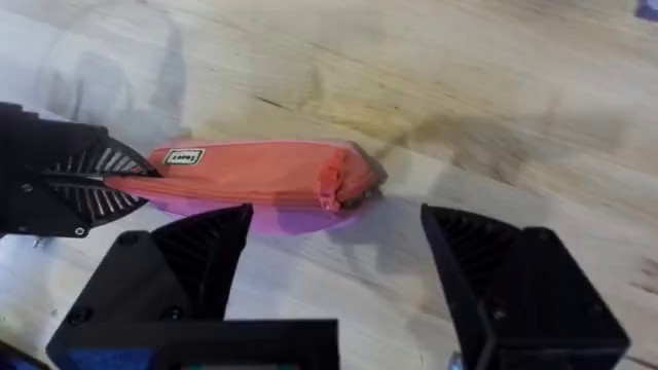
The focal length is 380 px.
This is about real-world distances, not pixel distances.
<question>What distance is there between the spot at (55, 267) and the spot at (437, 62)?</question>
<answer>47.3 cm</answer>
<question>Looking at this photo, what's the depth of the spot at (437, 62)?</question>
<answer>33.8 cm</answer>
<question>camera to the spot at (104, 58) longer than camera to the spot at (537, 167)?</question>
<answer>Yep</answer>
<question>Next: the spot at (309, 79) or the spot at (55, 267), which is closer to the camera?</question>
<answer>The spot at (309, 79)</answer>
<question>Depth estimate for the spot at (78, 138), please.</question>
<answer>28.6 cm</answer>
<question>depth from camera for the spot at (421, 182)</question>
<answer>34.6 cm</answer>
<question>Using depth, how far is the spot at (537, 167) from the spot at (309, 79)?</question>
<answer>22.0 cm</answer>
<question>Length of the straight line joining the spot at (104, 58) and the spot at (421, 182)?</question>
<answer>35.8 cm</answer>
